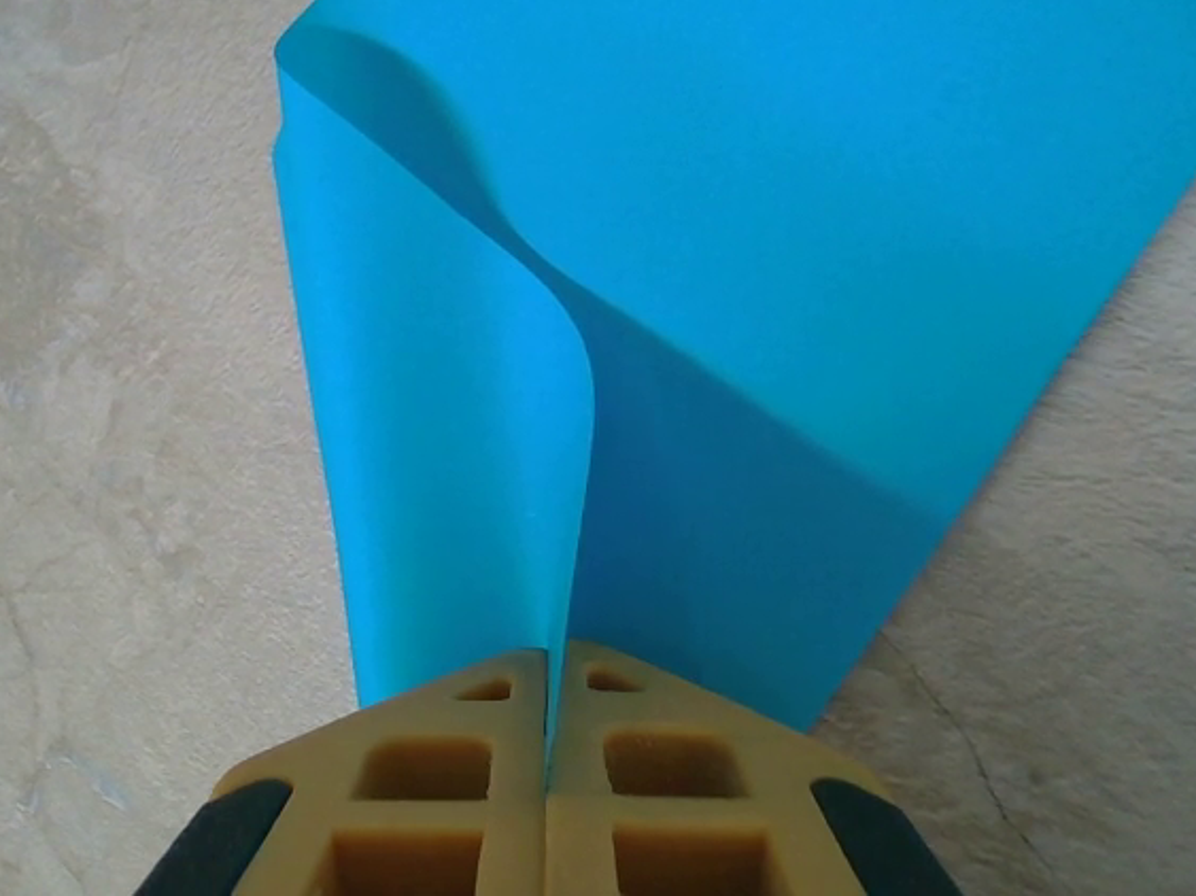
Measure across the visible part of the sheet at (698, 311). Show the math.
True size ≈ 9.1 cm
Endpoints: (298, 311), (1099, 311)
Apparent size = 1099 − 298 = 801 px
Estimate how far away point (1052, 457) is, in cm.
7.4
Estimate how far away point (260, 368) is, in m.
0.120
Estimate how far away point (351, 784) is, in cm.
6.4
